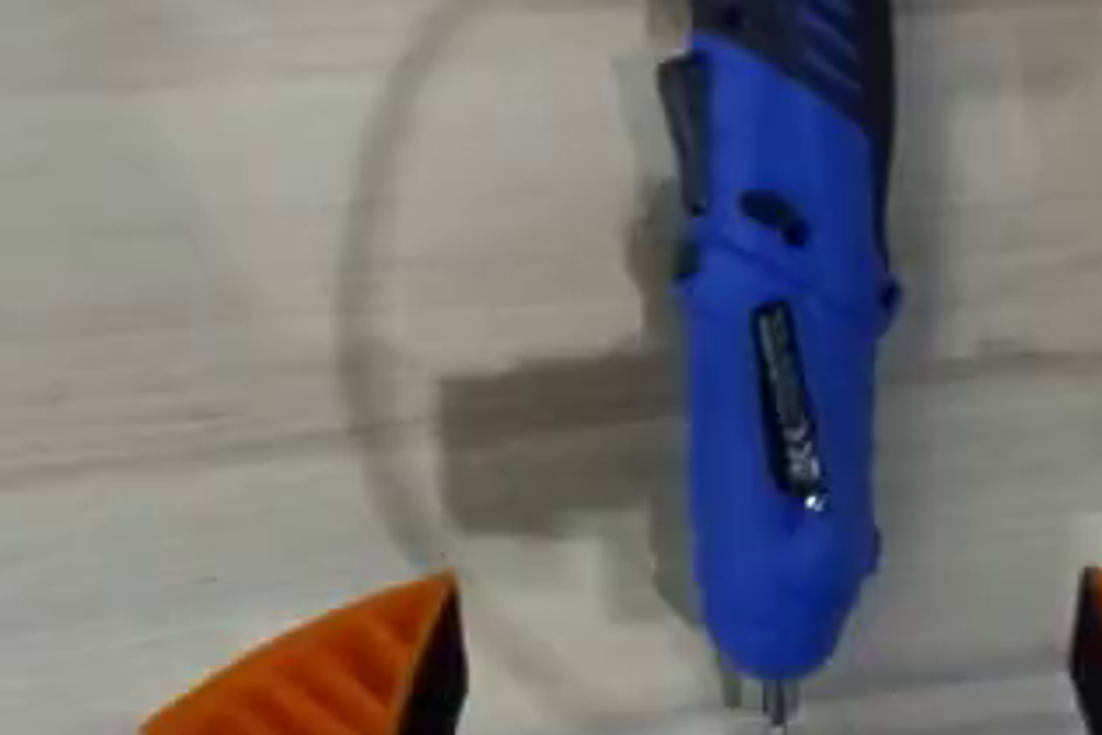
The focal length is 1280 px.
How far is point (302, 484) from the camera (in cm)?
33.1
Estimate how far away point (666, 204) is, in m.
0.322
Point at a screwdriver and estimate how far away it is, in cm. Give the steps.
Position in the image: (778, 96)
Endpoints: (691, 344), (879, 339)
Apparent span = sqrt((879 - 691)^2 + (344 - 339)^2) = 188 px
Physical span ≈ 4.5 cm
Depth = focal length * physical span / apparent span = 1280 * 4.5 / 188 = 30.6 cm
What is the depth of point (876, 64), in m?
0.289
